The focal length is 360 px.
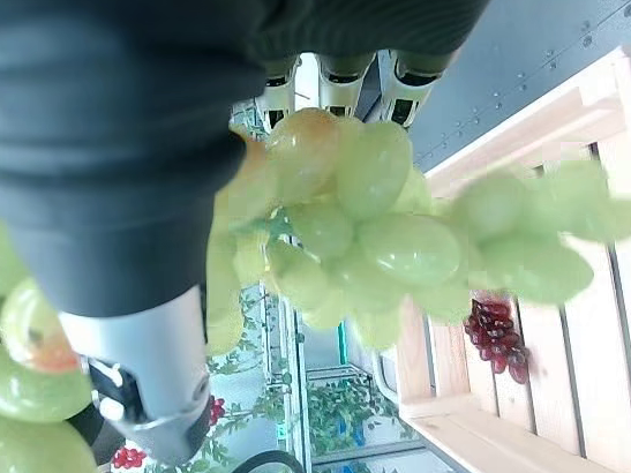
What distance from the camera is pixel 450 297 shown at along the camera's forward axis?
118 millimetres

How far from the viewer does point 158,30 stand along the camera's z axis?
0.05 metres

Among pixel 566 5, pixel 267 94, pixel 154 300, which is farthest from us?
pixel 566 5

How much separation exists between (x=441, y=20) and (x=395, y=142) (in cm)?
3.4

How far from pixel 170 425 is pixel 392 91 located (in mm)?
126

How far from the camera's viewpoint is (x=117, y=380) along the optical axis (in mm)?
66

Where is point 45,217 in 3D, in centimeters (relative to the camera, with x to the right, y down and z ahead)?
(-4.0, -0.3, 5.1)

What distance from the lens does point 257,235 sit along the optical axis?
0.361ft

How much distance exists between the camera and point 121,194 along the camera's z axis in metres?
0.05

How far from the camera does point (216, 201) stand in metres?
0.09

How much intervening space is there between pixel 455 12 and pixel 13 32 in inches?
3.23

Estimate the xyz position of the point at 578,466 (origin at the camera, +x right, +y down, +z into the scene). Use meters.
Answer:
(0.291, 0.256, 0.416)

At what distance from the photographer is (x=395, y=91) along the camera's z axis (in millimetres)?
136

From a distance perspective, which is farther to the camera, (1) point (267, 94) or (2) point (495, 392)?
(2) point (495, 392)

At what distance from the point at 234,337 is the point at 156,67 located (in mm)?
91

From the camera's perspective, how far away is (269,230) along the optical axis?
11.1 cm

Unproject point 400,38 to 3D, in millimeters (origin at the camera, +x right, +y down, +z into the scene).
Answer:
(20, -46, 90)

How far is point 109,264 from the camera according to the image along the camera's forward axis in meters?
0.06

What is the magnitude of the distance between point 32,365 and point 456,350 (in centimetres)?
68.6

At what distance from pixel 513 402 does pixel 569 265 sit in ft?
1.76

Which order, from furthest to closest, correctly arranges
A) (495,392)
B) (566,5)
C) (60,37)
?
(495,392) > (566,5) > (60,37)

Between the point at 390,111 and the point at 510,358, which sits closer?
the point at 390,111

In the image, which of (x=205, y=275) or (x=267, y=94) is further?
(x=267, y=94)
